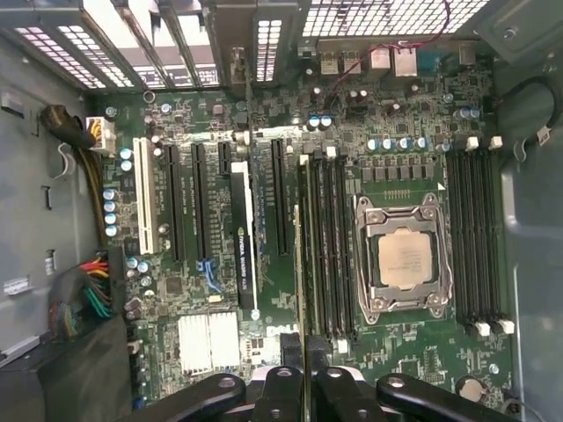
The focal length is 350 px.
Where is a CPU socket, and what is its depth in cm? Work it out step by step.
Pixel: (403, 272)
Edge pixels: (397, 206), (407, 309)
Apparent size = √((407 − 397)² + (309 − 206)²) = 103 px
Real size ≈ 8.3 cm
Distance from the camera = focal length × real size / apparent size = 350 × 8.3 / 103 = 28.2 cm
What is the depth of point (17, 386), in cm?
14.4
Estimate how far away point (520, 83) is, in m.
0.256
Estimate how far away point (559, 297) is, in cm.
24.5
